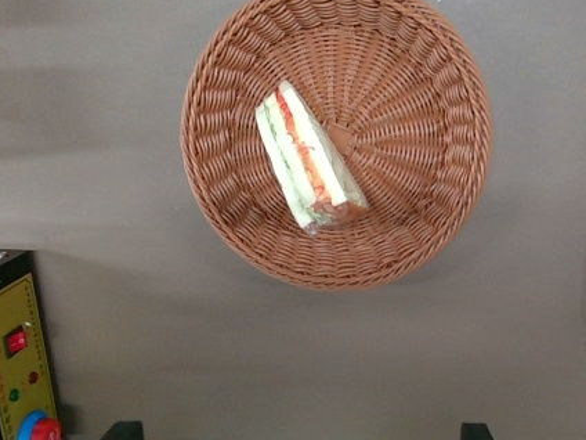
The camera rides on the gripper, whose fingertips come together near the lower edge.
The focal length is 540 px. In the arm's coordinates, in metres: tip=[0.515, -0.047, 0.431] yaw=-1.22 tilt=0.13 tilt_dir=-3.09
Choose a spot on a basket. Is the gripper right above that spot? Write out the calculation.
Basket: pixel (336, 129)
Spot straight below the gripper: (343, 217)
Error right in the picture ≈ -0.011 m
Error up in the picture ≈ 0.068 m
Picture right, in the arm's axes = (cos(yaw), sin(yaw)) = (cos(-1.22), sin(-1.22)) = (0.344, -0.939)
Picture up, in the arm's axes = (-sin(yaw), cos(yaw)) = (0.939, 0.344)
Move = error right × picture right + error up × picture up = -0.011 × (0.344, -0.939) + 0.068 × (0.939, 0.344) = (0.060, 0.034) m
Target = tip + move = (0.515, -0.047) + (0.060, 0.034) = (0.575, -0.013) m
Length of the move = √(0.060² + 0.034²) = 0.069 m
Lined up (within 0.02 m)? 0.069 ≥ 0.02, so no
